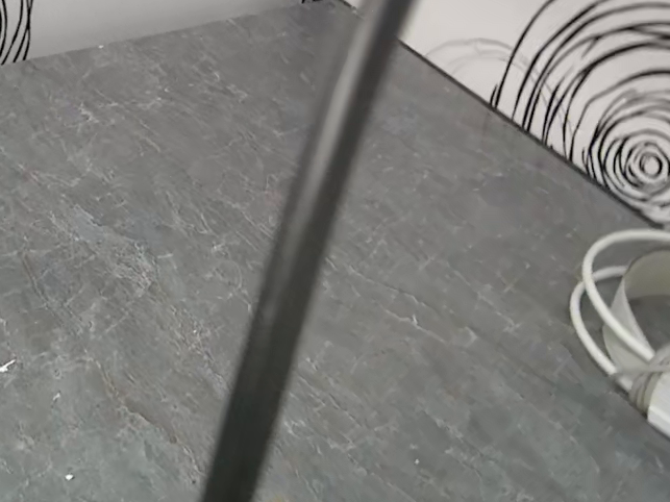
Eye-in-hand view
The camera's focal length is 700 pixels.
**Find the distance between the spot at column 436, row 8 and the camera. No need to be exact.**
about 33 inches

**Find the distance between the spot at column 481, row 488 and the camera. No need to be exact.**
about 18 inches

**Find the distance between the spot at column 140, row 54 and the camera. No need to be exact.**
about 27 inches

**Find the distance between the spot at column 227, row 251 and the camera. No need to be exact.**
about 21 inches

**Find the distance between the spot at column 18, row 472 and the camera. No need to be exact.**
about 15 inches

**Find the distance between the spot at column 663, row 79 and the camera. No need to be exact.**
about 27 inches

